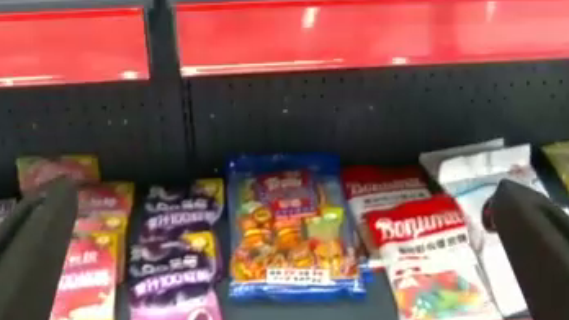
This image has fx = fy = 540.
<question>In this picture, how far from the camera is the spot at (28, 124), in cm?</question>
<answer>68.0</answer>
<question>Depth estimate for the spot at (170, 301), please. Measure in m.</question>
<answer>0.599</answer>
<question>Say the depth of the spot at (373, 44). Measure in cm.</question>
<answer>32.7</answer>
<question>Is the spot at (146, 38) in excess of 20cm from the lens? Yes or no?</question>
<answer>Yes</answer>
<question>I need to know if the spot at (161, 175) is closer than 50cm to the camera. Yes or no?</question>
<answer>No</answer>
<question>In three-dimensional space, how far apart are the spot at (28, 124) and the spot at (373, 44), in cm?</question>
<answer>52.3</answer>
